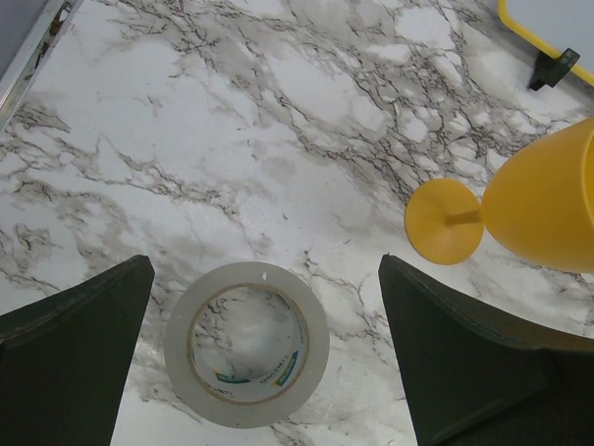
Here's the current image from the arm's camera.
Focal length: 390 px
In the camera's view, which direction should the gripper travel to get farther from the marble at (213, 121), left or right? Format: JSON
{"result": "right"}

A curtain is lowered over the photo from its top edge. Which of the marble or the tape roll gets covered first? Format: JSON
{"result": "the marble"}

